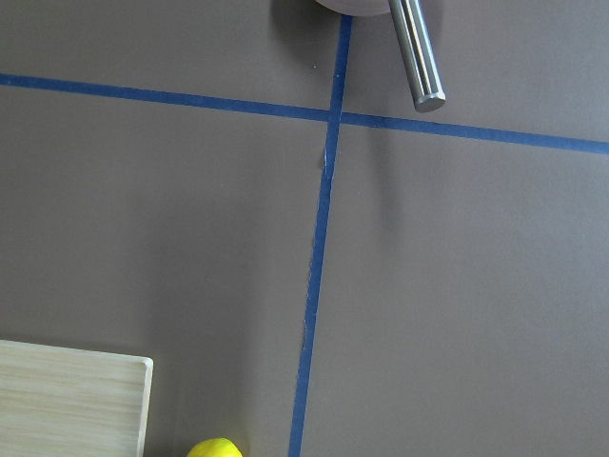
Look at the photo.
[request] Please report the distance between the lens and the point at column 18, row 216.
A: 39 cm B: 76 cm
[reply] A: 39 cm
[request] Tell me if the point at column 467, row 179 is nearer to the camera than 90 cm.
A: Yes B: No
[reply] A: Yes
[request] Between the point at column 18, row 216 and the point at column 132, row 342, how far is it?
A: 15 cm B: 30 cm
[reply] A: 15 cm
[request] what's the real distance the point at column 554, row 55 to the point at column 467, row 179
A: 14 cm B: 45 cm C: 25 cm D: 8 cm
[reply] A: 14 cm
